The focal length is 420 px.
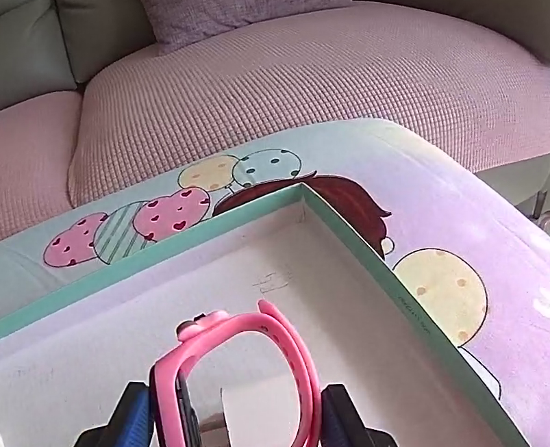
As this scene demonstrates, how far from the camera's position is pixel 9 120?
66.9cm

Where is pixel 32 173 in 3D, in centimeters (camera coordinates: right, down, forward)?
(-31.2, -7.5, 48.2)

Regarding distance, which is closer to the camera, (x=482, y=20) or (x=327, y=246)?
(x=327, y=246)

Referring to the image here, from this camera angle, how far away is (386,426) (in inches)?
6.88

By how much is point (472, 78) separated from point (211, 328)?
0.561 meters

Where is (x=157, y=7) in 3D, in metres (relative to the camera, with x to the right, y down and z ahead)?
(-0.204, -0.412, 0.692)

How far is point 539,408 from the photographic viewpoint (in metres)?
0.163

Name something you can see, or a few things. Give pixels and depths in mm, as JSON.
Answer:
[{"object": "pink watch", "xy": [234, 409], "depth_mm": 164}]

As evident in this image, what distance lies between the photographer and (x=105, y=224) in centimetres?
33.0

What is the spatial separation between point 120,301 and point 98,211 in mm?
125

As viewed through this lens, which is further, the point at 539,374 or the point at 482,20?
the point at 482,20

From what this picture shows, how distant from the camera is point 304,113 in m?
0.461

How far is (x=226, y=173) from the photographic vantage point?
353 millimetres

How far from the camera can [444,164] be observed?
1.094 ft

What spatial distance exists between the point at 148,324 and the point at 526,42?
740mm

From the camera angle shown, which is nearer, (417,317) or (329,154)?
(417,317)

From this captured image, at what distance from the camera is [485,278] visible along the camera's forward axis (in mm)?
227

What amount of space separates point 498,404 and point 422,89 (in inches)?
17.36
